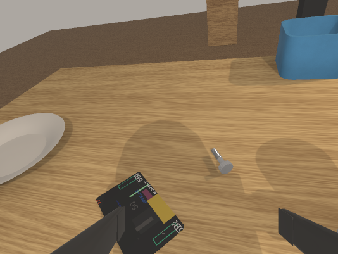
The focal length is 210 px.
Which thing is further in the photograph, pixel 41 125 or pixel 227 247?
pixel 41 125

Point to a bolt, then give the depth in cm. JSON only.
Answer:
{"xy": [224, 165], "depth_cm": 20.9}

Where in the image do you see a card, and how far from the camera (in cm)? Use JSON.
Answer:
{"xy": [141, 218], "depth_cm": 19.2}

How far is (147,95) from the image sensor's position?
382 mm

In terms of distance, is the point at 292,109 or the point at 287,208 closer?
the point at 287,208

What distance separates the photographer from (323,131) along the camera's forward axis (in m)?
0.24

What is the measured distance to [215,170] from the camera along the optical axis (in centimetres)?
22.4

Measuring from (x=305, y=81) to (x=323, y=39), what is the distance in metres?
0.06

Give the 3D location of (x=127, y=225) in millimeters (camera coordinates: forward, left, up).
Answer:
(189, 38, -91)

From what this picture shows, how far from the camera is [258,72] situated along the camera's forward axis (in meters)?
0.38

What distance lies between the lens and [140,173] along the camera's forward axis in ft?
0.77

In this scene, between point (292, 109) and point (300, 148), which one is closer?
point (300, 148)

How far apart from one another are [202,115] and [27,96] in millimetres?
398

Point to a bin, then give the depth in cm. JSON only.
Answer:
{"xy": [316, 48], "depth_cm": 30.7}

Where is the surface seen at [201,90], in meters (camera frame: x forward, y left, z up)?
(0.365, -0.056, 0.063)

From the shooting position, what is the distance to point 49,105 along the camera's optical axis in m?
0.41

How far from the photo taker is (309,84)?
324 millimetres

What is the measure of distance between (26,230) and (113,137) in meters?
0.14

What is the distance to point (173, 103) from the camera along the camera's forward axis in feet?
1.13

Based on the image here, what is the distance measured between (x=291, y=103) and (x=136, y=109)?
232 mm

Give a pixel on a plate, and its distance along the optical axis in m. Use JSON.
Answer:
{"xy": [12, 149], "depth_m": 0.311}
